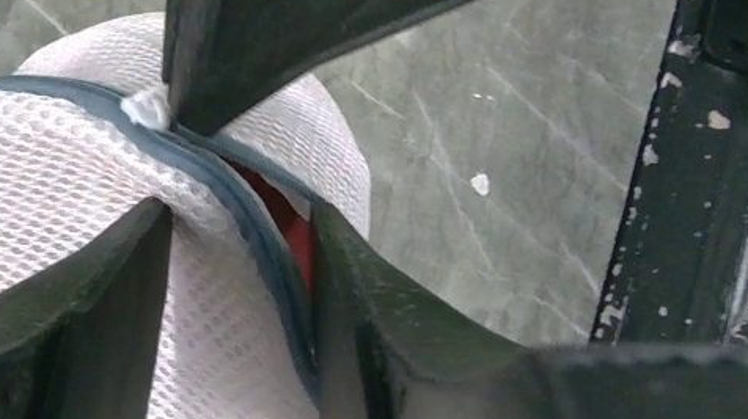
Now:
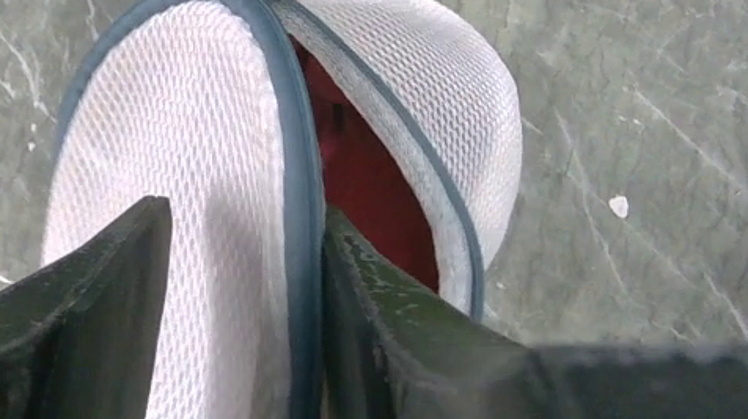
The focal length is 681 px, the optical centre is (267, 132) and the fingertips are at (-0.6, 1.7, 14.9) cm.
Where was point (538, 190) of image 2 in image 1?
[403, 177]
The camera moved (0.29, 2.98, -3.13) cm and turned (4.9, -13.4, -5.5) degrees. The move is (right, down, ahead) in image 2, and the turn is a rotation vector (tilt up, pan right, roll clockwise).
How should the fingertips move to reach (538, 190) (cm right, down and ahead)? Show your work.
Same point in image 1: (403, 177)
Lens distortion: small
Without the rotation = (403, 177) rotated by (-4.9, 13.4, 5.5) degrees = (574, 264)
Shift in y = 264 - 190 = 74 px
Pixels from centre = 264 - 132 = 132 px
Depth = (focal length * move down - pixels from centre * move ahead) / shift = (681 * 2.98 - 132 * (-3.13)) / 74 = (2029.38 - (-413.16)) / 74 = 2442.54 / 74 = 33.0 cm
Right of the camera = (x - centre x) * depth / focal length = (538 - 267) * 33.0 / 681 = 13.1 cm
Down from the camera = (y - centre y) * depth / focal length = (190 - 132) * 33.0 / 681 = 2.8 cm
From the fingertips = (right, down, depth) - fingertips = (13.1, 2.8, 33.0) - (-0.6, 1.7, 14.9) = (13.7, 1.1, 18.1) cm
Between the fingers? no
